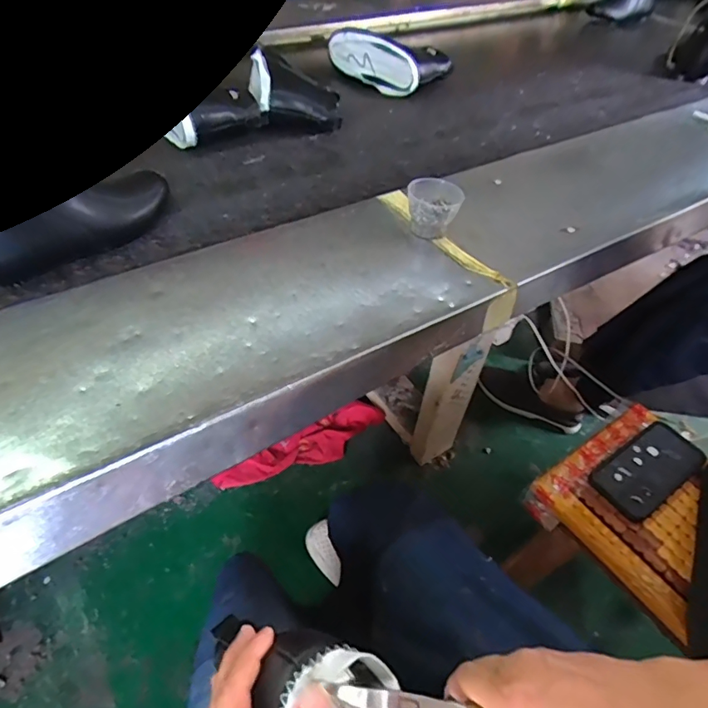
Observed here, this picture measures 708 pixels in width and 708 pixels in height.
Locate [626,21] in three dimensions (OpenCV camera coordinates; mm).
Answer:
(821, -1004, 1461)

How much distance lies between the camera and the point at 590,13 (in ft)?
4.708

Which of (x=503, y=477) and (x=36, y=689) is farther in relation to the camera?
(x=503, y=477)

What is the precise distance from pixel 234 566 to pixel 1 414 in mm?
294

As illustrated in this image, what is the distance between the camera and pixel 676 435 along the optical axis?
69.1cm

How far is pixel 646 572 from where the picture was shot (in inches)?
22.38

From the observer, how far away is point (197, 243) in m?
0.616

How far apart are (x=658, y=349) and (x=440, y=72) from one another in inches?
27.03

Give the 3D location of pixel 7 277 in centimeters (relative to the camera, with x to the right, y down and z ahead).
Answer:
(-39.5, -8.7, 55.1)

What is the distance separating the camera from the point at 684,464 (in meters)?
0.656

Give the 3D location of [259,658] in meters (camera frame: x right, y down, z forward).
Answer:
(-0.062, 0.199, 0.317)

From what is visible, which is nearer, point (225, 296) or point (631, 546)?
point (225, 296)

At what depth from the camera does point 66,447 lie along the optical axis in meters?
0.374

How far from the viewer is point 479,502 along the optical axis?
115.0 cm

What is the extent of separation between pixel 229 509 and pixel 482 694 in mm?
878

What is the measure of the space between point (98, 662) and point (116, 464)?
74.4cm

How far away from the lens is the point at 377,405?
1.182 m

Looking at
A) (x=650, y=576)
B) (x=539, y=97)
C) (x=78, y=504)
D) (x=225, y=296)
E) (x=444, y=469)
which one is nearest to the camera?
(x=78, y=504)

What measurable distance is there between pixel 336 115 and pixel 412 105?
21.4 centimetres

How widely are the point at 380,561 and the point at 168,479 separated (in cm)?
25.8

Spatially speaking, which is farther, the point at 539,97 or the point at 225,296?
the point at 539,97

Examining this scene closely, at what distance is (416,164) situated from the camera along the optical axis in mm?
791

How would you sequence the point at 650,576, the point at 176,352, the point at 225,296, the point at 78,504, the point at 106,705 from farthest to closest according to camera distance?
the point at 106,705
the point at 650,576
the point at 225,296
the point at 176,352
the point at 78,504
